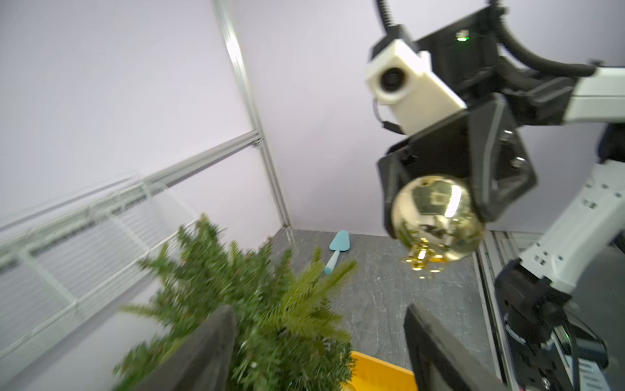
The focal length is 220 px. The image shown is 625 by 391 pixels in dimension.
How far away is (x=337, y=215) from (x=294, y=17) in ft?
2.106

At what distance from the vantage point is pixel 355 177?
780 millimetres

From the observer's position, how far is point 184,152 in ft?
2.049

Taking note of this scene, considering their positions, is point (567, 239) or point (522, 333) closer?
point (567, 239)

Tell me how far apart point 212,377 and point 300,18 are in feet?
2.606

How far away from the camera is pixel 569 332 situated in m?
0.383

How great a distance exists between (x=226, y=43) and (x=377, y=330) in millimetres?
928

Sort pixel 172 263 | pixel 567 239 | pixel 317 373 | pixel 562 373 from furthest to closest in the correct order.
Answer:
pixel 562 373 → pixel 567 239 → pixel 317 373 → pixel 172 263

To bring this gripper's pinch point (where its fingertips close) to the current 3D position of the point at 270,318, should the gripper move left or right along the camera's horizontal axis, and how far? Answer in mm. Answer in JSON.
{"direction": "left", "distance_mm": 51}

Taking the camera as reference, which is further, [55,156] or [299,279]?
[55,156]

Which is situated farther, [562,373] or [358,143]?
[358,143]

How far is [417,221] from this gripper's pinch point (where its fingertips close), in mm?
83

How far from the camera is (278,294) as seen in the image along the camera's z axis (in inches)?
10.75

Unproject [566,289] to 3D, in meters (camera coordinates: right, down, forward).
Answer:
(0.382, 0.138, 0.333)

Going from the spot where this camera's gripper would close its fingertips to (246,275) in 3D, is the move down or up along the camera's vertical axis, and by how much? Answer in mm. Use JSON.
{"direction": "down", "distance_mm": 37}

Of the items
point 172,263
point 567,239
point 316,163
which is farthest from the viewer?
point 316,163

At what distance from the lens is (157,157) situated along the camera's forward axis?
0.562 metres

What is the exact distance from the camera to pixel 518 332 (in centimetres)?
39.8

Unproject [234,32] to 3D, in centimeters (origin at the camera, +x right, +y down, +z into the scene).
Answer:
(-27.7, -51.5, 75.1)

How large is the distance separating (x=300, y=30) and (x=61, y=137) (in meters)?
0.623

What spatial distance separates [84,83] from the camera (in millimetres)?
445

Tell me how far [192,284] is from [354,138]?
624 millimetres

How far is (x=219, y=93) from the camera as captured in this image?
73.1 cm

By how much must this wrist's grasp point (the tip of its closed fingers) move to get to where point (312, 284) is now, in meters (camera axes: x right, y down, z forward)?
(-0.003, 0.062, 0.194)

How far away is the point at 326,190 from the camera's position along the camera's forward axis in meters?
0.861

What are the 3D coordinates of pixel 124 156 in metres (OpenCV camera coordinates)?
(-0.437, -0.078, 0.501)

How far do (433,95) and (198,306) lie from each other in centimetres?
28.4
